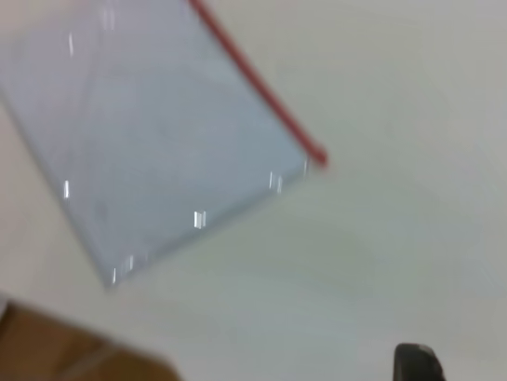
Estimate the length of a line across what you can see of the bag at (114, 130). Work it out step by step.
Physical size: about 23.3 cm
Endpoints: (42, 171), (243, 58)
Size in pixels = sqrt((243 - 42)^2 + (171 - 58)^2) = 231 px
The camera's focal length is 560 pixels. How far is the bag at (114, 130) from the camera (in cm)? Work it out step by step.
Distance from the camera = focal length * physical size / size in pixels = 560 * 23.3 / 231 = 56.5 cm
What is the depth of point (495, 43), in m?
0.62
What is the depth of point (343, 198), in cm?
54.0
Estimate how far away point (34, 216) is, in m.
0.53
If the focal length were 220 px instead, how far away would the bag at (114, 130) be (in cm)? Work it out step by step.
Distance from the camera = focal length * physical size / size in pixels = 220 * 23.3 / 231 = 22.2 cm
